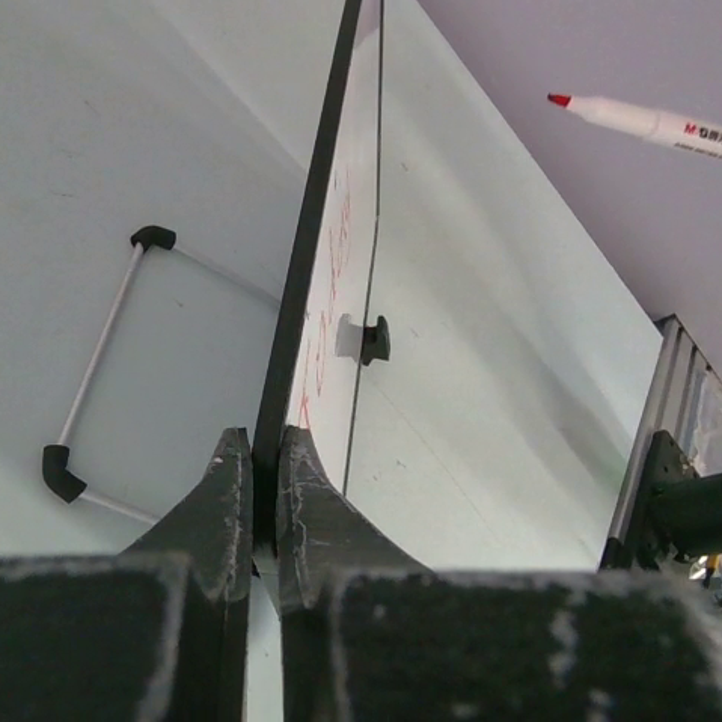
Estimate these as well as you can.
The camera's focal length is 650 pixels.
Say whether the marker is less than 400 mm from the pincer tips.
Yes
